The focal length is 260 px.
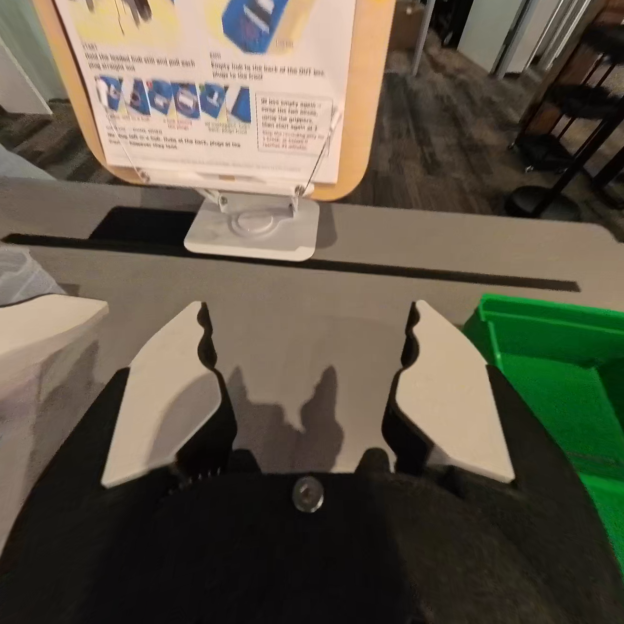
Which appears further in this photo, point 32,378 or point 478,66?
point 478,66

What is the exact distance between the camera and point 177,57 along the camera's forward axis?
10.32 inches

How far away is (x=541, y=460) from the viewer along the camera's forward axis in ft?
0.194

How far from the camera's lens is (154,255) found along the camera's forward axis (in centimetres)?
43.7

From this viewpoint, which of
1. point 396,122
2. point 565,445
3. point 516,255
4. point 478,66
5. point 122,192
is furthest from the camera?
point 478,66

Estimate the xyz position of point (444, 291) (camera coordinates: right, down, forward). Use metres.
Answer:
(0.208, -0.032, 0.412)

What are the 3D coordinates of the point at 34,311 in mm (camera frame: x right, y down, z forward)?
(-112, 0, 106)

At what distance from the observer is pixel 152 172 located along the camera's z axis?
1.042ft

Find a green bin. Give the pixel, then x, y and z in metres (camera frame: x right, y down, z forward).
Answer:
[557,388], at (0.308, 0.096, 0.329)

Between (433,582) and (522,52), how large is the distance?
4449 mm

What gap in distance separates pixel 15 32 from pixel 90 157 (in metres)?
1.330

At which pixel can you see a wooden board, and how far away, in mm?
(366,97), 272 mm

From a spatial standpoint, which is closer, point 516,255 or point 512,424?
point 512,424

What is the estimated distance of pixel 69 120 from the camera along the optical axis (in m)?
2.236

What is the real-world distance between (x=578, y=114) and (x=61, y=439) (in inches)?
102.23

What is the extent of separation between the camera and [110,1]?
243 millimetres

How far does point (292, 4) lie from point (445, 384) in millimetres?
340

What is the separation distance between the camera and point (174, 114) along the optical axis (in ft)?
0.955

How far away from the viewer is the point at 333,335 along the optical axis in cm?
36.5
